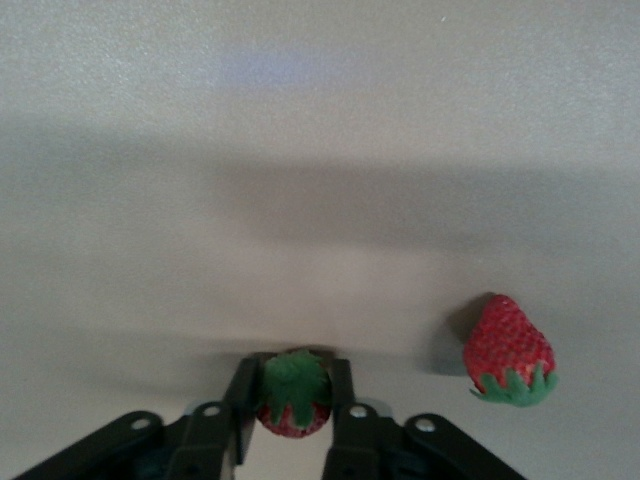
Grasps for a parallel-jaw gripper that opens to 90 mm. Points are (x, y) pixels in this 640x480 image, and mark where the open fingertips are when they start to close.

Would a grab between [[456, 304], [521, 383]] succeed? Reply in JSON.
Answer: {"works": true}

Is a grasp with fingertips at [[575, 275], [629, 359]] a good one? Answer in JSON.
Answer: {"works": false, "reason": "misses"}

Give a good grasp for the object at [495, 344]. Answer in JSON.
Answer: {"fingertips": [[462, 398], [520, 285]]}

